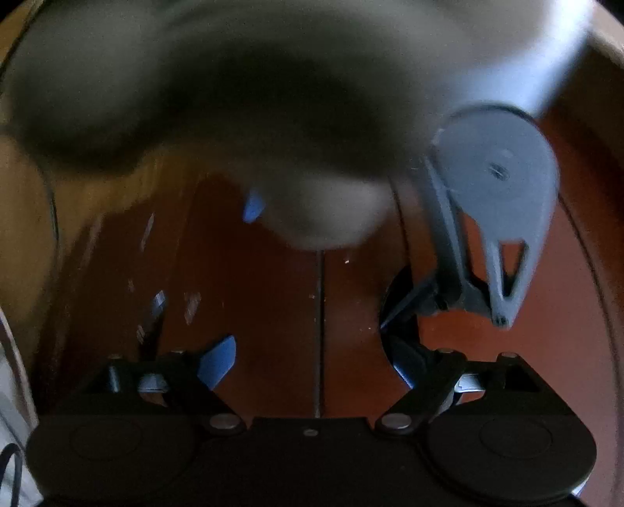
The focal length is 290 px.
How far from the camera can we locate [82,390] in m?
0.062

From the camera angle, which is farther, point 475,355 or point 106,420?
point 475,355

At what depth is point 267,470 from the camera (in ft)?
0.148

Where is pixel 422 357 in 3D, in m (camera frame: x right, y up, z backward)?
(0.043, -0.030, -0.103)

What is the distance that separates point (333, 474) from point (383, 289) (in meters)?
0.172

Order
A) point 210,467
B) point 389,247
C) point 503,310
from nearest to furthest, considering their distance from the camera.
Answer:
point 210,467 → point 503,310 → point 389,247

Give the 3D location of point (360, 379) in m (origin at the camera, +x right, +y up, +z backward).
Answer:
(0.033, -0.066, -0.182)

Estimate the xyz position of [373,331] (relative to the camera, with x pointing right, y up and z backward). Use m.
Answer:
(0.043, -0.037, -0.195)

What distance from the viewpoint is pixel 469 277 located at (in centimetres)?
12.8

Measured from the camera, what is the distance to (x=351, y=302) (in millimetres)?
209

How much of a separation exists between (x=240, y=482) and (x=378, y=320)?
6.58 inches

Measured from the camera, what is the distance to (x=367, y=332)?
0.196m

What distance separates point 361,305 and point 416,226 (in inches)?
3.09

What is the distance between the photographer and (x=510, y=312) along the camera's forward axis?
0.380ft

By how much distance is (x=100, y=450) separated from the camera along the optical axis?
0.041 m

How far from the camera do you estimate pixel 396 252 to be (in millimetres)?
218

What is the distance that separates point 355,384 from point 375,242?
0.356 ft

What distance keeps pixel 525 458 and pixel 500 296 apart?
9.1cm

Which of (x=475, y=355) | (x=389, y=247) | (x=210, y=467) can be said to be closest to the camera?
(x=210, y=467)

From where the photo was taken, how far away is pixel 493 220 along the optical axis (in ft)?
0.328

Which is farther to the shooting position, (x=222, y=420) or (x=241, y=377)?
(x=241, y=377)

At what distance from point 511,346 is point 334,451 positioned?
17.9cm

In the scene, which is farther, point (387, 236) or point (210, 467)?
point (387, 236)
